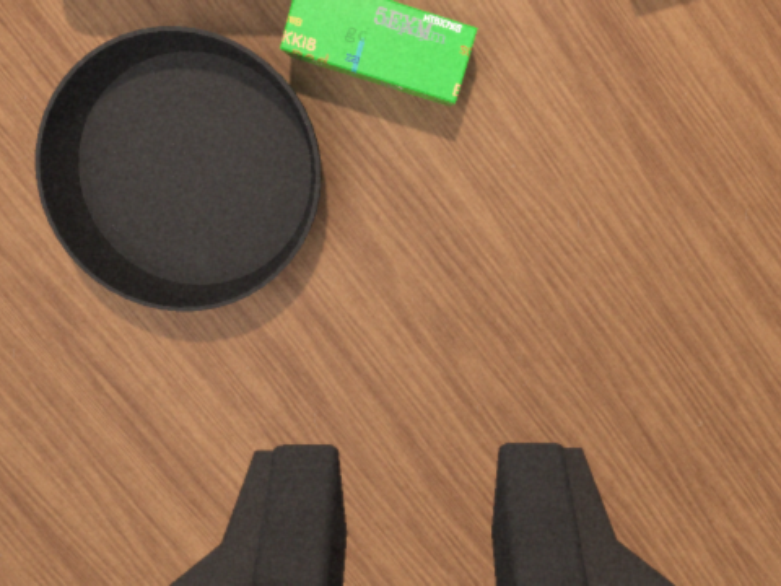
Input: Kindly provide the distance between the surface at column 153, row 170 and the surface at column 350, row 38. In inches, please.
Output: ~4 in
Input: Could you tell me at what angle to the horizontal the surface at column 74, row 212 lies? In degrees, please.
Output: ~77°
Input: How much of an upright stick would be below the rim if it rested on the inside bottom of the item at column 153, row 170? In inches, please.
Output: ~1 in
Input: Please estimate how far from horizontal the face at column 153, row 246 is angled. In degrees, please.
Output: ~0°
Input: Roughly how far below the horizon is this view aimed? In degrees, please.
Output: ~80°
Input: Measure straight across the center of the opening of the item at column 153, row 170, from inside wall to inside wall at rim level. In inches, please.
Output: ~4 in
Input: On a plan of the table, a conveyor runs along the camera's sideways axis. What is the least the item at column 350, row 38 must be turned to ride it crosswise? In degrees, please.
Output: ~77°
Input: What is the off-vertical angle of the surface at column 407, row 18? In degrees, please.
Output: ~89°
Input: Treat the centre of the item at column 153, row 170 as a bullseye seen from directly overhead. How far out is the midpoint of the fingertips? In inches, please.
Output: ~4 in
